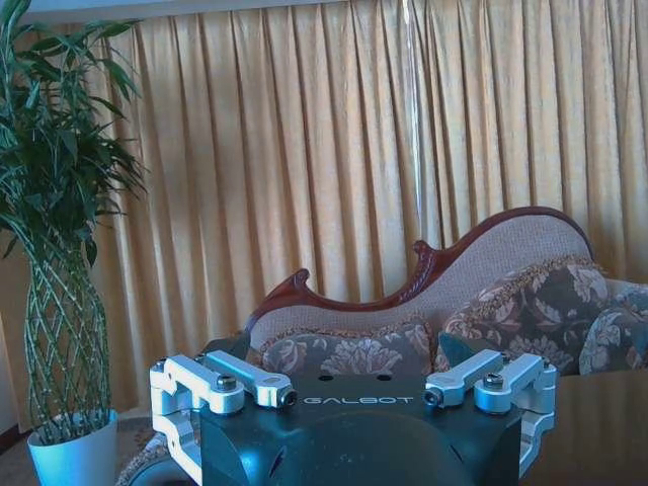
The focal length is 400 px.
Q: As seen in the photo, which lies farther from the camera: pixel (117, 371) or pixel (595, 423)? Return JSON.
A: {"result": "pixel (117, 371)"}
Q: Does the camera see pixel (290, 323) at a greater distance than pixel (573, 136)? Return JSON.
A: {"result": false}
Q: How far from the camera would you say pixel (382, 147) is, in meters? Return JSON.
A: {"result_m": 2.33}
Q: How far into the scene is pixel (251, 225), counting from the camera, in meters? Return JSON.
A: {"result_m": 2.37}
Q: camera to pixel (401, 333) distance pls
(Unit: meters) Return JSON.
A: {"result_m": 1.63}
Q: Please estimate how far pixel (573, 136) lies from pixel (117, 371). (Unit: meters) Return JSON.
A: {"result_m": 3.07}
